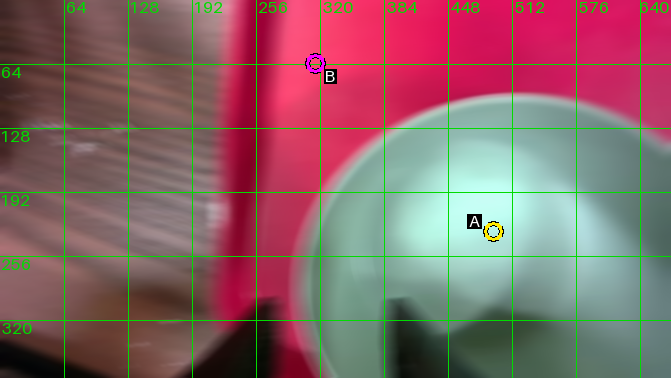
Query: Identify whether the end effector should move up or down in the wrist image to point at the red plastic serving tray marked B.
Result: Up
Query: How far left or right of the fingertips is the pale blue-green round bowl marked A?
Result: Right: 6.9 centimeters
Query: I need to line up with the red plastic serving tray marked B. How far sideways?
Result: Left: 0.7 centimeters
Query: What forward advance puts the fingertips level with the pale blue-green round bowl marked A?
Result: 5.3 centimeters
